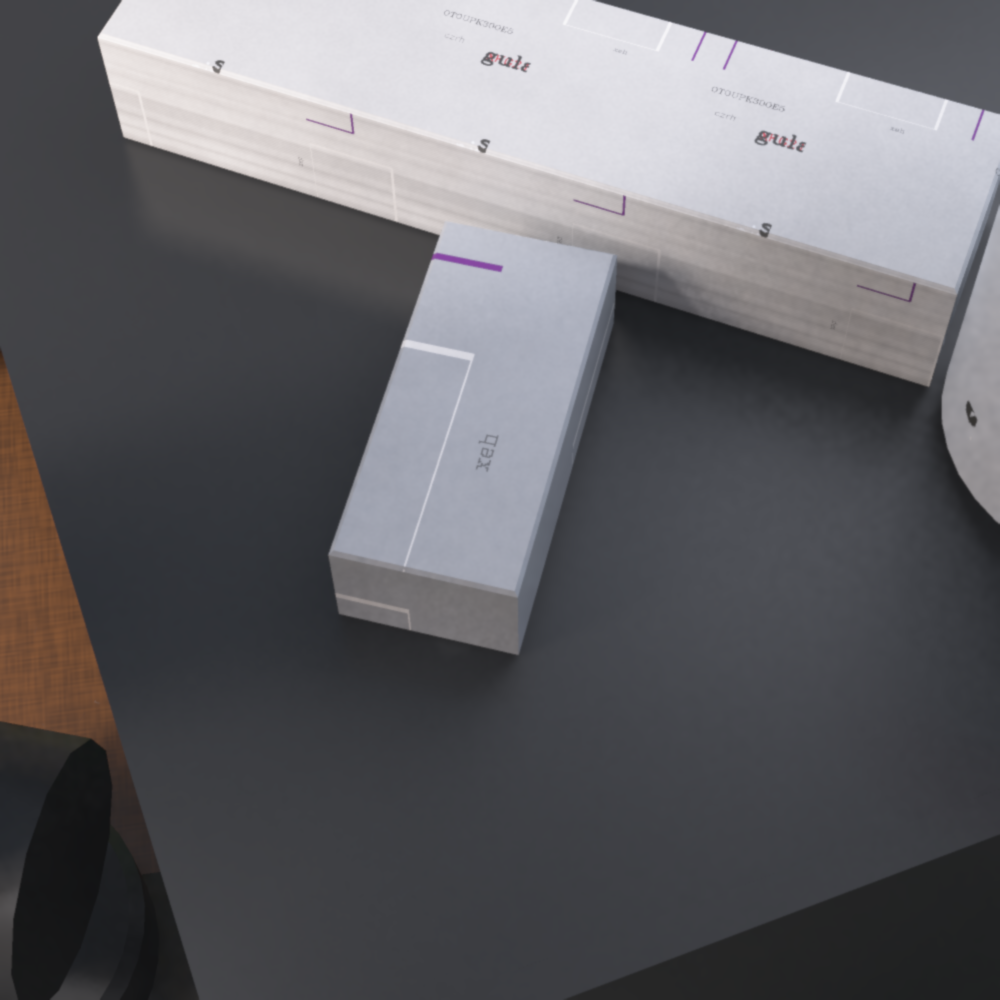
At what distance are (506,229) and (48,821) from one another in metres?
0.201

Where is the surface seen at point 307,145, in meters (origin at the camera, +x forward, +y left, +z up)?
(0.443, 0.042, 0.078)

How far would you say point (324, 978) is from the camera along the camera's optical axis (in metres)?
0.366

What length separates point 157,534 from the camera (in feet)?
1.358

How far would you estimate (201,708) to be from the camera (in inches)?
15.51

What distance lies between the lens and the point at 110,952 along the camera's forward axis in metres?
0.597

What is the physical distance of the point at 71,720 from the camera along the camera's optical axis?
0.673 metres

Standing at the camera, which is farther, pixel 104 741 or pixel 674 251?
pixel 104 741

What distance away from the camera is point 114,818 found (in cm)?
65.5

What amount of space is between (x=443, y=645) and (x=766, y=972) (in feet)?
0.299

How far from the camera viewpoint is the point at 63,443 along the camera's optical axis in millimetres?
426

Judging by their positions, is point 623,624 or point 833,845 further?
point 623,624

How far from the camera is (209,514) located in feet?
1.366

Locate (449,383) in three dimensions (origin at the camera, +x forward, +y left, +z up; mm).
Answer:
(401, 10, 23)

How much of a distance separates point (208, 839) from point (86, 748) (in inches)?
6.74

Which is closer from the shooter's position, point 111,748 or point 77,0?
point 77,0

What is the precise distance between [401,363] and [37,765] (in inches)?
7.23
